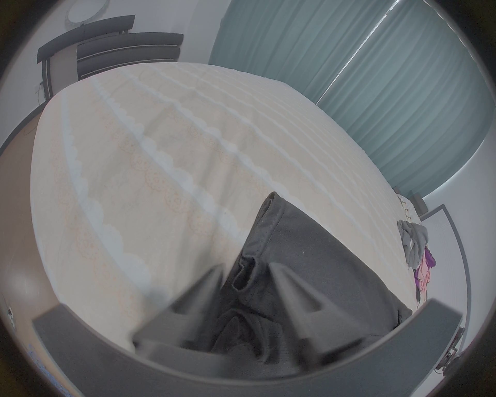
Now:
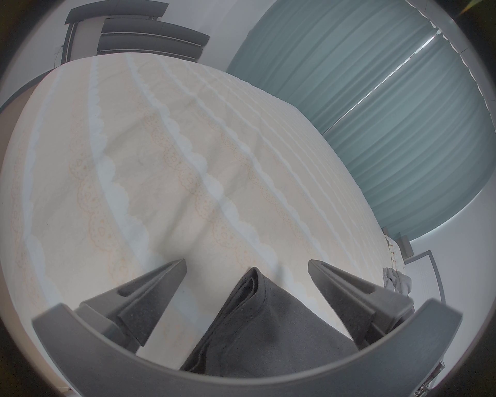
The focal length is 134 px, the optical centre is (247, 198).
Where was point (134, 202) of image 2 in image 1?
[176, 159]
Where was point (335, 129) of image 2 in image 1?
[328, 95]
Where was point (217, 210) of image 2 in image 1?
[236, 159]
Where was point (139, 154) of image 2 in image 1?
[170, 132]
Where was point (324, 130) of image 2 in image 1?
[318, 98]
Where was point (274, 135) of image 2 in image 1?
[268, 108]
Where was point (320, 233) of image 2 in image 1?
[324, 178]
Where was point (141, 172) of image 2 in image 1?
[176, 142]
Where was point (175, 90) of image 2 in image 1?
[177, 87]
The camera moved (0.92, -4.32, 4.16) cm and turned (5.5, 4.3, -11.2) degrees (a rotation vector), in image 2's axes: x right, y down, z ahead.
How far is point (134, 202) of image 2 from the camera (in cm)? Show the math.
Match in image 1: (176, 159)
Lens distortion: too large to triangulate
Depth by eye ≈ 7.8 cm
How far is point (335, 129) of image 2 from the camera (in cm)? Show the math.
Match in image 1: (328, 95)
Lens distortion: too large to triangulate
Depth by eye ≈ 111.2 cm
